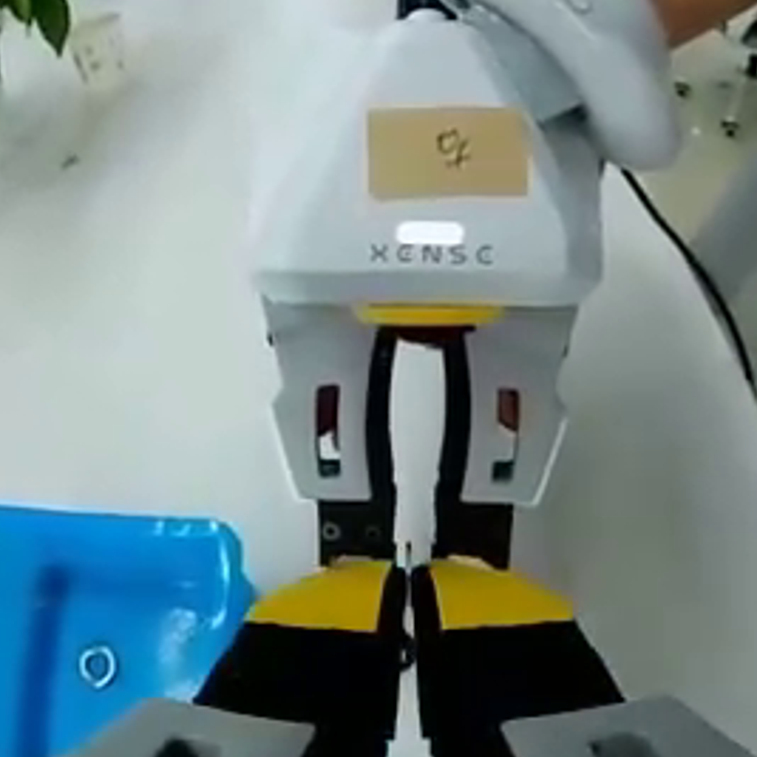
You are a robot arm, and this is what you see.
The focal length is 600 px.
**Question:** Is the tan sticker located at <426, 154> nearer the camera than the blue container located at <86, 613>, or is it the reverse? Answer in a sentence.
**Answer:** Between the tan sticker located at <426, 154> and the blue container located at <86, 613>, the one more in the foreground is the tan sticker.

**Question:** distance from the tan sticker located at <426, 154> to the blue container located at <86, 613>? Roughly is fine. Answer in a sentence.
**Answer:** In the real scene, the tan sticker located at <426, 154> and the blue container located at <86, 613> are separated by 24 centimetres, point to point.

